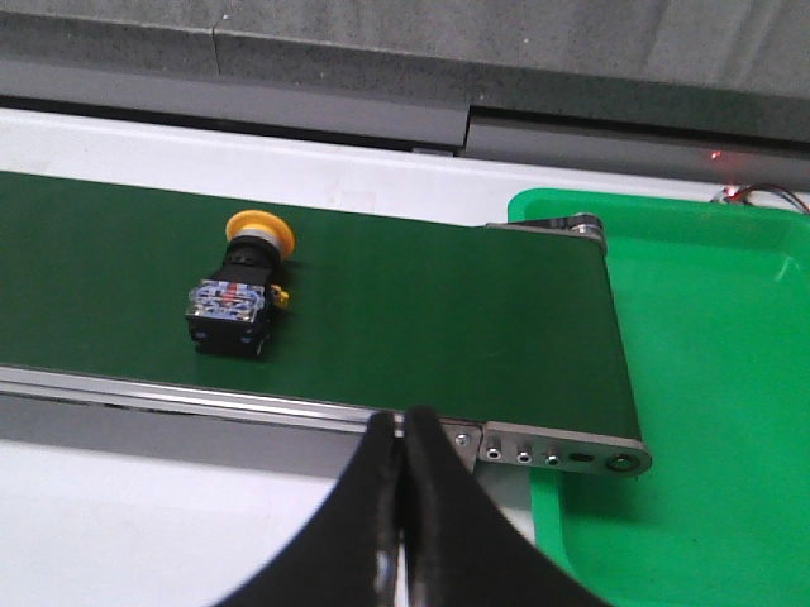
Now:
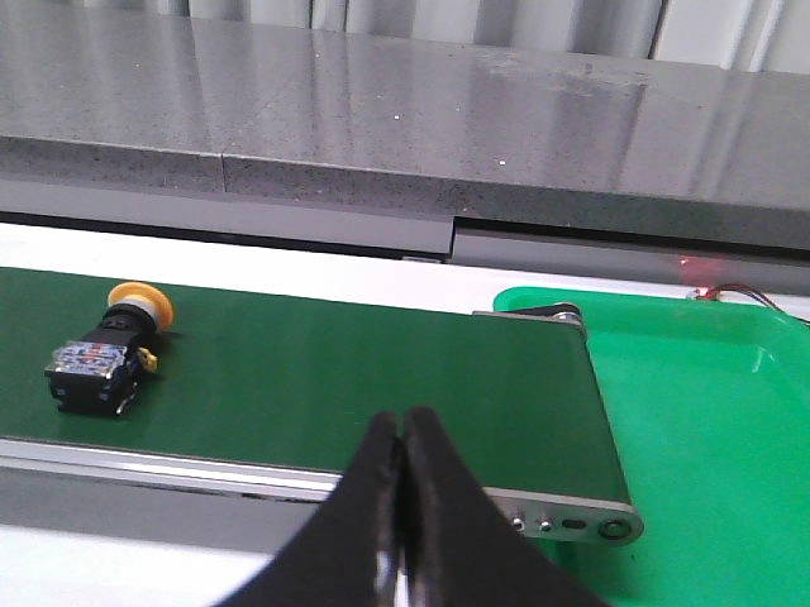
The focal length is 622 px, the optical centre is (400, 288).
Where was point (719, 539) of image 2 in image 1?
[725, 461]
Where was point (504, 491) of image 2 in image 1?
[513, 426]
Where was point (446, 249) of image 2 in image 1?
[459, 141]
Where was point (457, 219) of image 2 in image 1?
[473, 108]
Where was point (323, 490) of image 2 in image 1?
[327, 420]
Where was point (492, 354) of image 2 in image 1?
[506, 272]
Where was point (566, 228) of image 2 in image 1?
[592, 118]
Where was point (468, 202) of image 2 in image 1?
[486, 89]
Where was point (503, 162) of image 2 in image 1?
[526, 40]
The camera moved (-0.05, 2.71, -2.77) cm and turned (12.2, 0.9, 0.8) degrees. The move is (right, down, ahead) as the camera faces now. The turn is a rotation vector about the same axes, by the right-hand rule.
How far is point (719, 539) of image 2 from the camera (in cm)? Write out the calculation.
Same point in image 1: (725, 461)
Lens distortion: small
With the camera's turn undone = (725, 461) rotated by (-12.2, -0.9, -0.8) degrees = (744, 608)
Shift in y = 608 − 539 = 69 px
Pixels from centre = 608 − 288 = 320 px
Depth = (focal length × move down − pixels from centre × move ahead) ÷ shift = (622 × 2.71 − 320 × (-2.77)) ÷ 69 = (1685.62 − (-886.4)) ÷ 69 = 2572.02 ÷ 69 = 37.3 cm
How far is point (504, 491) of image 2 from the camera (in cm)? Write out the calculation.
Same point in image 1: (513, 426)
Lens distortion: small
With the camera's turn undone = (513, 426) rotated by (-12.2, -0.9, -0.8) degrees = (514, 572)
Shift in y = 572 − 491 = 81 px
Pixels from centre = 572 − 288 = 284 px
Depth = (focal length × move down − pixels from centre × move ahead) ÷ shift = (622 × 2.71 − 284 × (-2.77)) ÷ 81 = (1685.62 − (-786.68)) ÷ 81 = 2472.3 ÷ 81 = 30.5 cm
